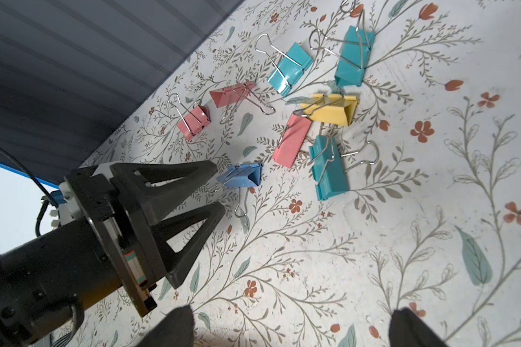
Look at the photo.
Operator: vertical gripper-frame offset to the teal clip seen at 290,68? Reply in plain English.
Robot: It's 0.05 meters up.
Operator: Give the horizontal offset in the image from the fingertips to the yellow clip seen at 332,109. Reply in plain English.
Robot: From here, 0.03 meters right.
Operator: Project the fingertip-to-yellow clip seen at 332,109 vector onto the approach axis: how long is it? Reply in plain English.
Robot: 0.18 meters.
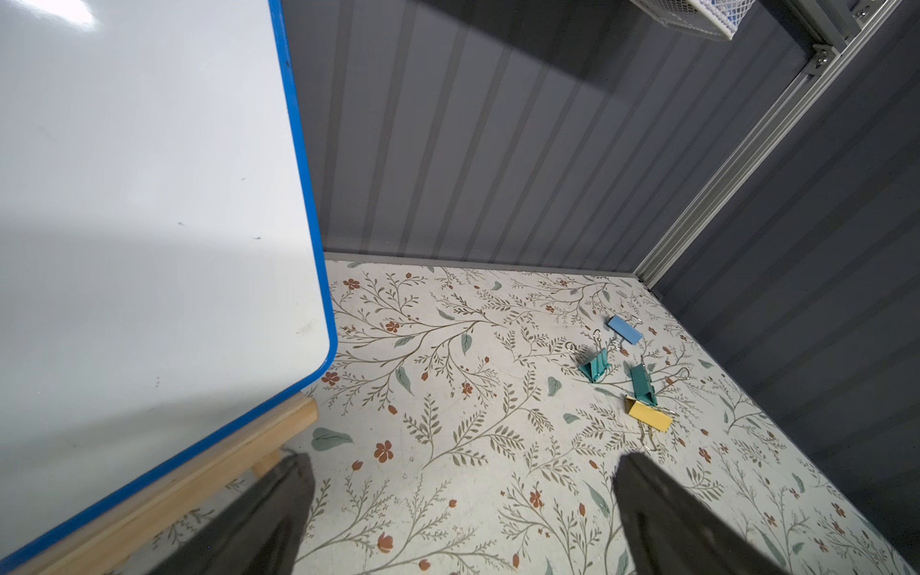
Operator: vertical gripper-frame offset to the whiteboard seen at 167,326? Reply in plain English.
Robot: It's 0.01 meters up.
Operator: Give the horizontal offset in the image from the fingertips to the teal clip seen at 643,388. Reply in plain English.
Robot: From here, 0.24 meters right.
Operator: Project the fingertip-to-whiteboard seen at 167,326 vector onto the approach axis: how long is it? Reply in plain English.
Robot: 0.06 meters.
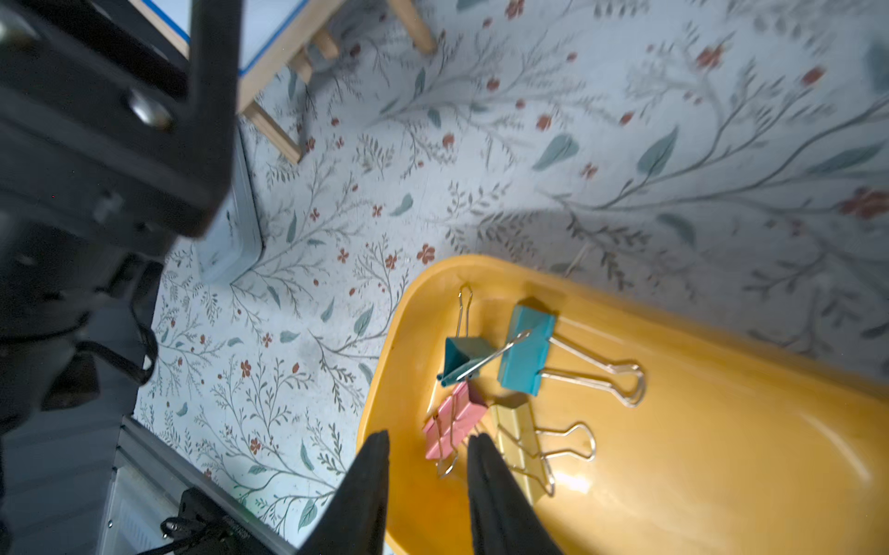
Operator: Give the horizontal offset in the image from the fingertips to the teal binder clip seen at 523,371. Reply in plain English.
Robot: From here, 0.06 meters right.
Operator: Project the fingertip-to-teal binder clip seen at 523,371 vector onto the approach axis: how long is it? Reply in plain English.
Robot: 0.09 meters.
